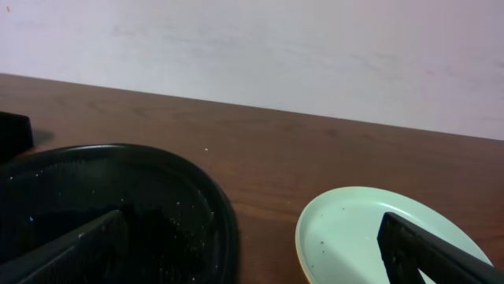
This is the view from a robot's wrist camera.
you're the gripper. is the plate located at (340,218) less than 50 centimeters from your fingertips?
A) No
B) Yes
B

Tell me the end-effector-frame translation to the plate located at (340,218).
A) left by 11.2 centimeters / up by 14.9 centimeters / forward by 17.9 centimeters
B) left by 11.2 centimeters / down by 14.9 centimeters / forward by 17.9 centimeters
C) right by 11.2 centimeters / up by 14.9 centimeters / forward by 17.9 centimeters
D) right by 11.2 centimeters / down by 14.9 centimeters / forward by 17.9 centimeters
D

